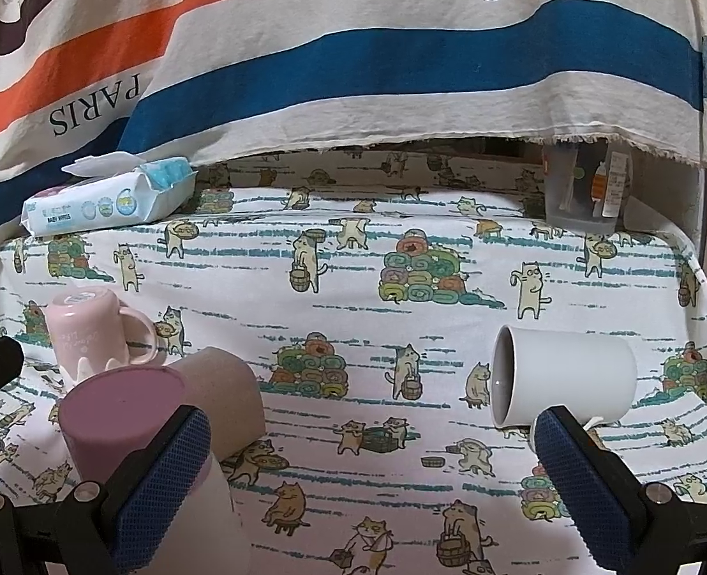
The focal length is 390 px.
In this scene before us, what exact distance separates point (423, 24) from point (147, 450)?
0.37 metres

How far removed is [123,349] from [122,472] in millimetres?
318

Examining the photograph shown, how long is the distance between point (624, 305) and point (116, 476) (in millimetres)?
393

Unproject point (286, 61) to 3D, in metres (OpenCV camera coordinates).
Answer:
(-0.068, -0.221, 0.335)

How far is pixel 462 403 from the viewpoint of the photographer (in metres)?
0.32

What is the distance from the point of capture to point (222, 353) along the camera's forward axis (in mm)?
265

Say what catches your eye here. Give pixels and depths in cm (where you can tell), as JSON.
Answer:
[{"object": "white mug", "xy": [565, 384], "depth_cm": 24.9}, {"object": "mauve-and-cream cup", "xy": [197, 545], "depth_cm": 13.0}, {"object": "beige cup", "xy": [221, 397], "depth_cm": 23.9}, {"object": "clear container", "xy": [587, 196]}]

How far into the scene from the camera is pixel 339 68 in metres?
0.32

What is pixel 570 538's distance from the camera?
6.60 inches

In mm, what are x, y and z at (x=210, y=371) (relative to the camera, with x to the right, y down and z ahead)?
(-96, 55, 246)

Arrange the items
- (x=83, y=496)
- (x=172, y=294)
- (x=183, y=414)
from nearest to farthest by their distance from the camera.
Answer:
(x=83, y=496) → (x=183, y=414) → (x=172, y=294)

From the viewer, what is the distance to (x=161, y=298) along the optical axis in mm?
363

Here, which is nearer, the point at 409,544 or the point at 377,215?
the point at 409,544

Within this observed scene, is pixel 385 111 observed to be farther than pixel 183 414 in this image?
Yes

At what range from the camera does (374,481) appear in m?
0.23

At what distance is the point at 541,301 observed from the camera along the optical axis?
1.049 feet

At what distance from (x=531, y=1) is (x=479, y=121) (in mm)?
129

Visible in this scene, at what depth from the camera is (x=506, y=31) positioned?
0.29 meters
